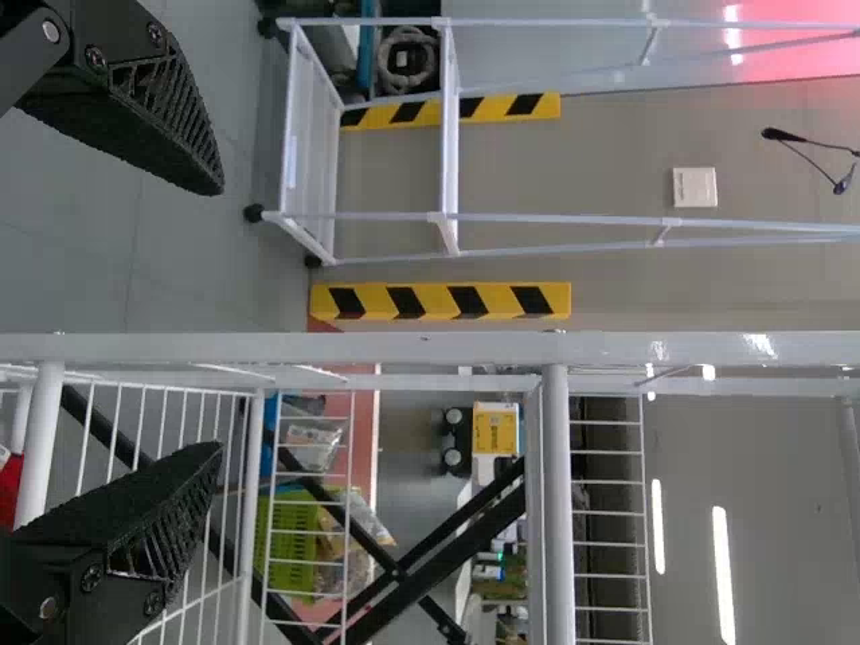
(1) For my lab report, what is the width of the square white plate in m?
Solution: 0.13
